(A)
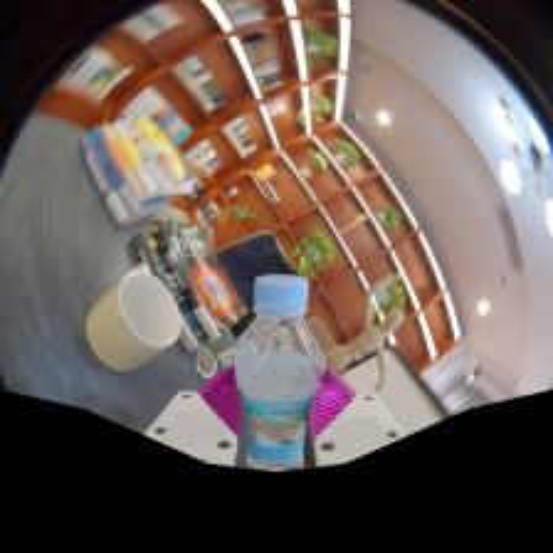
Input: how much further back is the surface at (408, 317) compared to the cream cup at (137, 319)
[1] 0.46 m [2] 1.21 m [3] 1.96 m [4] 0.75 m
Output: [3]
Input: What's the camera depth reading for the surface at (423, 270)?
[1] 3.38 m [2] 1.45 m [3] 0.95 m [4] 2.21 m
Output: [4]
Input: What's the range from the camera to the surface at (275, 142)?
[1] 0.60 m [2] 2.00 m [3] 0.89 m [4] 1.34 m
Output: [2]
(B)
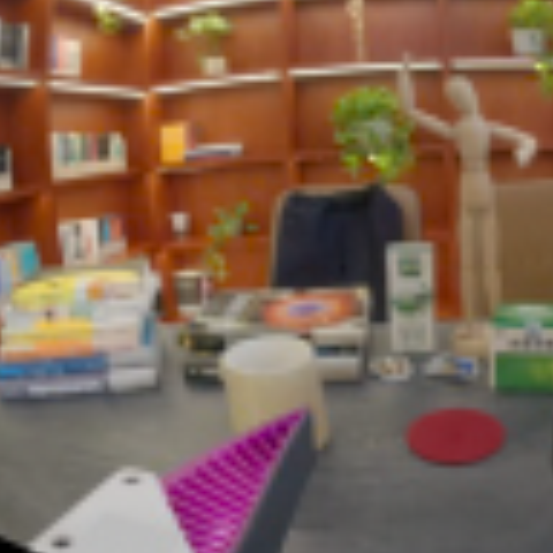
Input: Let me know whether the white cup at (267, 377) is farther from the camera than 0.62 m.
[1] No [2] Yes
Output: [1]
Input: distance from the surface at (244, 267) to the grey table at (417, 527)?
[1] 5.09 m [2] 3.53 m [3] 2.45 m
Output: [3]
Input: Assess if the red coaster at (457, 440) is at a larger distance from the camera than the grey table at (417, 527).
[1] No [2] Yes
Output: [2]
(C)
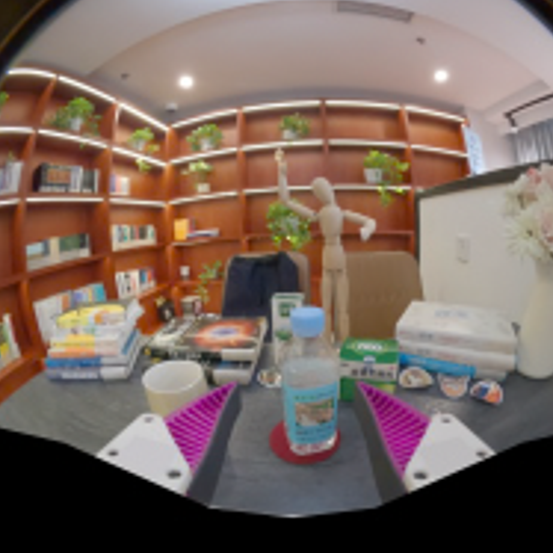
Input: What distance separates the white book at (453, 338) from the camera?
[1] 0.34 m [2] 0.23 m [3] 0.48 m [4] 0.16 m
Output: [1]
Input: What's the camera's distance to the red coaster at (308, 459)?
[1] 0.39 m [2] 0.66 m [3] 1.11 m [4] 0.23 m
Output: [4]
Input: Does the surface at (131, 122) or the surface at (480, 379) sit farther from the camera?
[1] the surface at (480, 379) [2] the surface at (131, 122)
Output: [2]
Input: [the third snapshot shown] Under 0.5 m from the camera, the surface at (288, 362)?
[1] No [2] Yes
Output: [2]
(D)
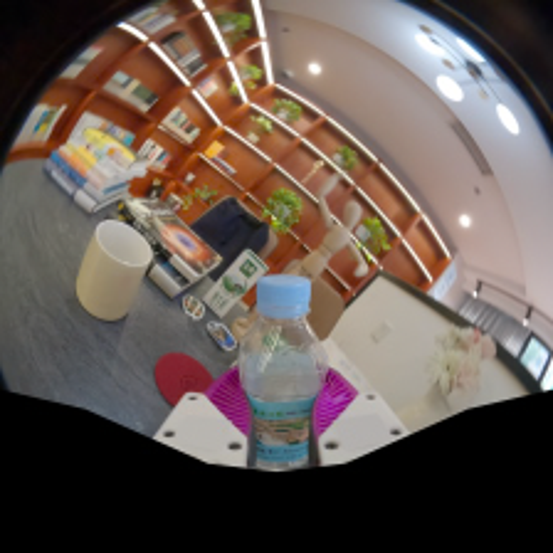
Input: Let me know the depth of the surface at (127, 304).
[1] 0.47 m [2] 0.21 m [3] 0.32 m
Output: [2]
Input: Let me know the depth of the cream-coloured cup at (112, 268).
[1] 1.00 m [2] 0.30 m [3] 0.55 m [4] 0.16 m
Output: [4]
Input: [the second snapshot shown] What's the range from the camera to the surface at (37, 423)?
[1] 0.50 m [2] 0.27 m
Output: [1]
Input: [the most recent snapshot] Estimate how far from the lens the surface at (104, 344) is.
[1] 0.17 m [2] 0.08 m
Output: [1]
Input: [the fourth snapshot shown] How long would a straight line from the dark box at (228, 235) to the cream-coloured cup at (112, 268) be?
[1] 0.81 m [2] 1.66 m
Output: [1]
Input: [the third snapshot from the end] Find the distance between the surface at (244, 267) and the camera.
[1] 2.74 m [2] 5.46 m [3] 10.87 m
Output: [1]
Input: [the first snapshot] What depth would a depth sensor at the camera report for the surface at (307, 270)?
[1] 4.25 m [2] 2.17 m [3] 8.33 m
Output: [2]
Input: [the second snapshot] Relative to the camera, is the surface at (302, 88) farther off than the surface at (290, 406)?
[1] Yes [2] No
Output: [1]
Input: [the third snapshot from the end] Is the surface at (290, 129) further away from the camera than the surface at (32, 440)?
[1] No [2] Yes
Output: [2]
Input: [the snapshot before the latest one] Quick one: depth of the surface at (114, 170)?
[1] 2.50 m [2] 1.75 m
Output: [2]
